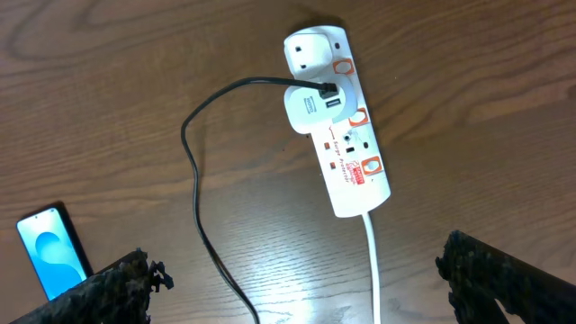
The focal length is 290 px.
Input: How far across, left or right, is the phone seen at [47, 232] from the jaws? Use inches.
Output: Left: 12.6 in
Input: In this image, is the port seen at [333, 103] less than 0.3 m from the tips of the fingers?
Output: Yes
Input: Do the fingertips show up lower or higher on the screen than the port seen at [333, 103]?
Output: Lower
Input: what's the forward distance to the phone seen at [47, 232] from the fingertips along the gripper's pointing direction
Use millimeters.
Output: 238 mm
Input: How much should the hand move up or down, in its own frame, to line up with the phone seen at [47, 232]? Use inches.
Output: Down: 7.0 in
